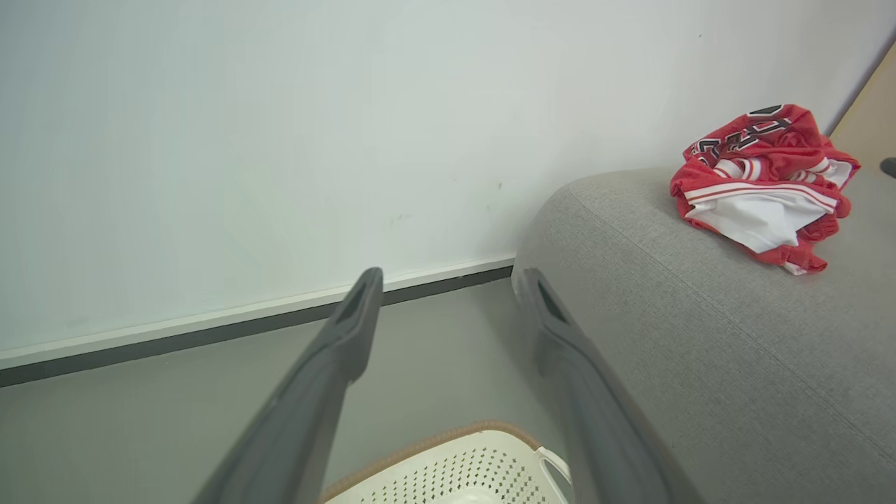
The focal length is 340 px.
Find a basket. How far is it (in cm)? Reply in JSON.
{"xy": [477, 464], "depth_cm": 43.0}
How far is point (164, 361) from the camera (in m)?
0.53
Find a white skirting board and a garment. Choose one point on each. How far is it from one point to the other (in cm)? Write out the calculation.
White skirting board: pixel (92, 340), depth ~ 46.4 cm
Garment: pixel (764, 176), depth ~ 37.3 cm
Gap in the image plane ~ 91.6 cm
Depth gap = 46.4 - 37.3 = 9.1 cm
Distance = sqrt(gap in the image plane**2 + depth gap**2) = sqrt(91.6**2 + 9.1**2) = 92.1 cm
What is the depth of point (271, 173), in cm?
45.0
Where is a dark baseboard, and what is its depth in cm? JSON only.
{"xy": [409, 292], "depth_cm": 69.8}
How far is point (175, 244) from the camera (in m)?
0.45
